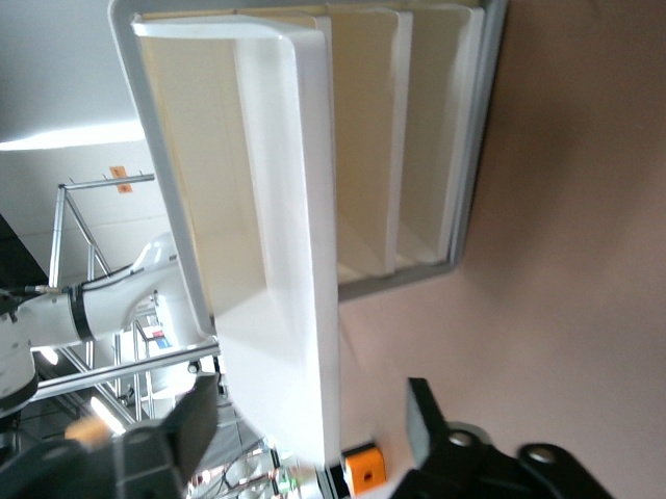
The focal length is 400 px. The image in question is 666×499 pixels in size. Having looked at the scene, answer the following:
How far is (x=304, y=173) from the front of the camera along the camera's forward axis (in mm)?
175

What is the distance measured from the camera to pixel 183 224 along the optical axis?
324 millimetres

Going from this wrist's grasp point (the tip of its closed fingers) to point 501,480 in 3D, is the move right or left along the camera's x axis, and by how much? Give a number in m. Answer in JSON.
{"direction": "right", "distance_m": 0.052}

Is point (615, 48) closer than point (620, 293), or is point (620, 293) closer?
point (615, 48)

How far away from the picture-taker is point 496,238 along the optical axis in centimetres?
39.0

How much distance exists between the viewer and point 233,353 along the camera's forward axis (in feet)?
1.116

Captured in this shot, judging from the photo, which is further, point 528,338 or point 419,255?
point 419,255

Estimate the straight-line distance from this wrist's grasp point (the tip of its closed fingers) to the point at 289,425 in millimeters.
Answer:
137

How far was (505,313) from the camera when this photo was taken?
0.400 meters

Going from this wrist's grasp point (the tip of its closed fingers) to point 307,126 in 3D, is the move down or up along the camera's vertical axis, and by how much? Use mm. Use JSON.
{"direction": "up", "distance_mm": 115}

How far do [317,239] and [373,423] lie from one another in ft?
2.630

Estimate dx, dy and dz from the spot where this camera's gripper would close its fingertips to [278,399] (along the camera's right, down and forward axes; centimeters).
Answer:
(-3.3, 4.8, 13.9)

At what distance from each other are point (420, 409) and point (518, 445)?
14.36 inches

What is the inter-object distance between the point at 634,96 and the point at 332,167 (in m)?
0.207

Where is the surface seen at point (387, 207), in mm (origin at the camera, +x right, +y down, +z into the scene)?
(50, -46, 395)

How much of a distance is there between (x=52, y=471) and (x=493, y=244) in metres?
0.380

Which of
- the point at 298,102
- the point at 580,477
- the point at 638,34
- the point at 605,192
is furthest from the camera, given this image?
the point at 605,192

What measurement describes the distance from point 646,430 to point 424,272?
0.233m

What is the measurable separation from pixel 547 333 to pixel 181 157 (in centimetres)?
33.9

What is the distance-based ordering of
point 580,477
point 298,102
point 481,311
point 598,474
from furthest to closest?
point 481,311 > point 598,474 > point 298,102 > point 580,477

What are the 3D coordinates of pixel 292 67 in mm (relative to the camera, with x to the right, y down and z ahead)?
(-17, -74, 160)

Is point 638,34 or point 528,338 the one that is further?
point 528,338

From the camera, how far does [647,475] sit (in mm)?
289

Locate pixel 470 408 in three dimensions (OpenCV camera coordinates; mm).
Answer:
(166, 190, 495)

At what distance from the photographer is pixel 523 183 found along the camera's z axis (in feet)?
1.134

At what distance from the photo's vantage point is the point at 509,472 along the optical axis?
103 millimetres

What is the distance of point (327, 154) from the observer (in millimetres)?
174
